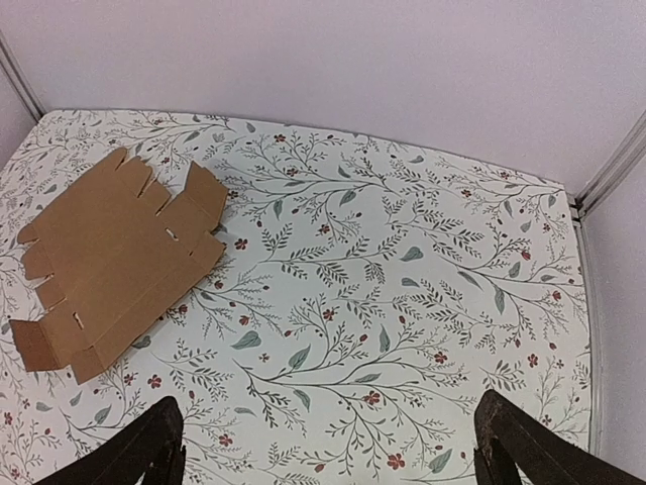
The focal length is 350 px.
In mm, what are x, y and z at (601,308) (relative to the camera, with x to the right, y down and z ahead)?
(412, 101, 392)

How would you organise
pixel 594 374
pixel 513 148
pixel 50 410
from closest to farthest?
pixel 50 410 → pixel 594 374 → pixel 513 148

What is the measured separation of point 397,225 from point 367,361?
182mm

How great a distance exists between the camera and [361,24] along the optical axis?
375 millimetres

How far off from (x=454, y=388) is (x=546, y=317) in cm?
16.7

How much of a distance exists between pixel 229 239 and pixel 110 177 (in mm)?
253

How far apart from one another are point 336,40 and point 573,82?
0.33m

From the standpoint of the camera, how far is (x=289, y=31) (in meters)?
0.40

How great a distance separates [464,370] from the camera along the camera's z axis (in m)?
0.35

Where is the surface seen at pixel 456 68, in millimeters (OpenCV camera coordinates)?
(175, -228, 394)

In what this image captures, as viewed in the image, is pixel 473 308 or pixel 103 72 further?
pixel 103 72

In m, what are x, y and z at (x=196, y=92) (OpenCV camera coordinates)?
(-0.218, -0.251, 0.520)

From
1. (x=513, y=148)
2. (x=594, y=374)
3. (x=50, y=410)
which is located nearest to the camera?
(x=50, y=410)

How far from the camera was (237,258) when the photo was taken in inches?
16.50

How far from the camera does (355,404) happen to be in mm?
336

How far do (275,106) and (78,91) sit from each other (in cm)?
44.4

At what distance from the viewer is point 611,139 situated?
395mm

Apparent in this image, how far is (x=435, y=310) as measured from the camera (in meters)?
0.39

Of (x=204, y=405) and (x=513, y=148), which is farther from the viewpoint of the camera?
(x=513, y=148)

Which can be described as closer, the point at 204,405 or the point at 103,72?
the point at 204,405

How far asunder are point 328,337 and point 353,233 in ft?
0.46

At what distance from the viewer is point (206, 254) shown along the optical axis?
40.3 cm

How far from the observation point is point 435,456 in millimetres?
306
